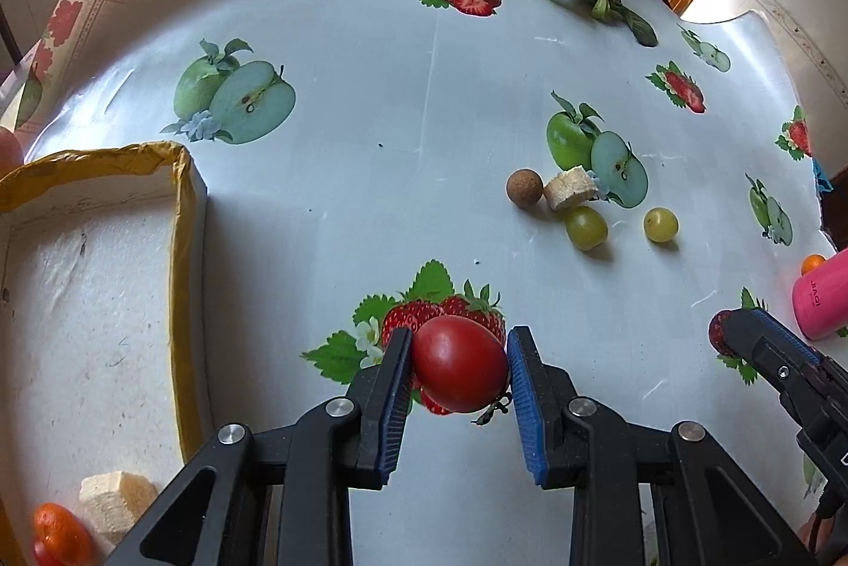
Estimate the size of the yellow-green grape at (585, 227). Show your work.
Actual span ≈ 2.6 cm
Edges: (574, 208), (596, 246)
Span in pixels = √((596 − 574)² + (246 − 208)²) = 44 px
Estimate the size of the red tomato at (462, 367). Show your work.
Actual span ≈ 3.2 cm
Edges: (427, 321), (490, 403)
Span in pixels = √((490 − 427)² + (403 − 321)²) = 103 px
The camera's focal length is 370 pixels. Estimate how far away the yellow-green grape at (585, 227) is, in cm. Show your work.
Depth = focal length × actual span ÷ span in pixels = 370 × 2.6 ÷ 44 = 21.9 cm
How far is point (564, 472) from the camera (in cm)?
6.4
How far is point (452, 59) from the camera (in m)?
0.23
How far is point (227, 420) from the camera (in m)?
0.13
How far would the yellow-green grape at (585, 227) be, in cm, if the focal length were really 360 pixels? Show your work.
Depth = focal length × actual span ÷ span in pixels = 360 × 2.6 ÷ 44 = 21.3 cm
